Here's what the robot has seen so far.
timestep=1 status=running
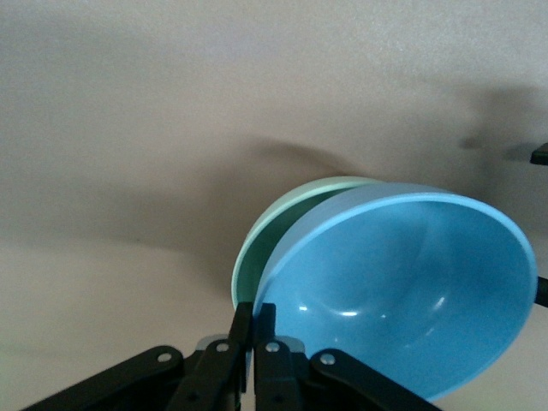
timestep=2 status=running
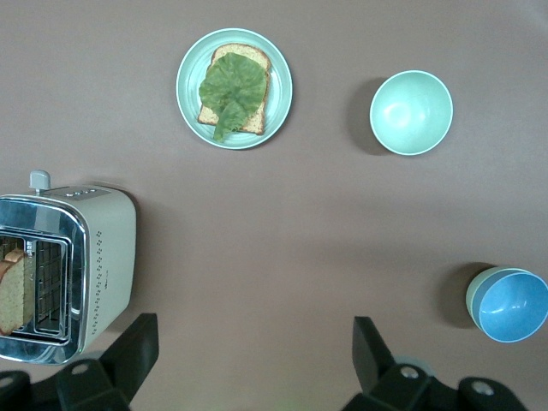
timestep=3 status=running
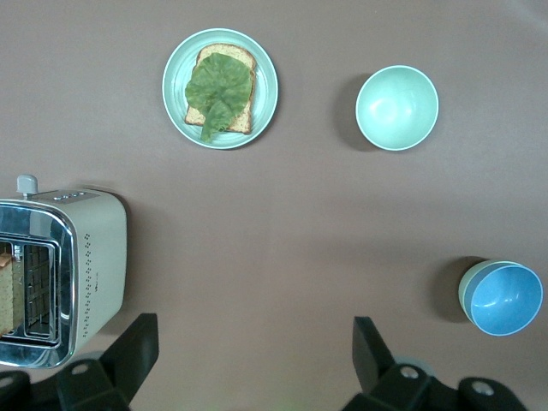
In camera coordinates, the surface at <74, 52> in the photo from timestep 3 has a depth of 585 mm.
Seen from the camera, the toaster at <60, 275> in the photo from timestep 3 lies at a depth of 467 mm.
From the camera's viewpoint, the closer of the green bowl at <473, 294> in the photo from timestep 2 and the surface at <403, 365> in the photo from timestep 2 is the surface at <403, 365> in the photo from timestep 2.
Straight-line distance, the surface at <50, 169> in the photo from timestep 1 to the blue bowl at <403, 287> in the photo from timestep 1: 235 mm.
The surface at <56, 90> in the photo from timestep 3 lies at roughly 596 mm from the camera.
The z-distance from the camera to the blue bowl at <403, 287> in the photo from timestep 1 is 199 mm.
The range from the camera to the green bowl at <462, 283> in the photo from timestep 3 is 611 mm.
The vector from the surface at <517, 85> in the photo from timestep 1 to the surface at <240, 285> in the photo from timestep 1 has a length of 211 mm.
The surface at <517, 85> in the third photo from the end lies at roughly 206 mm from the camera.
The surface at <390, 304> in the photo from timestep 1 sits 203 mm from the camera.
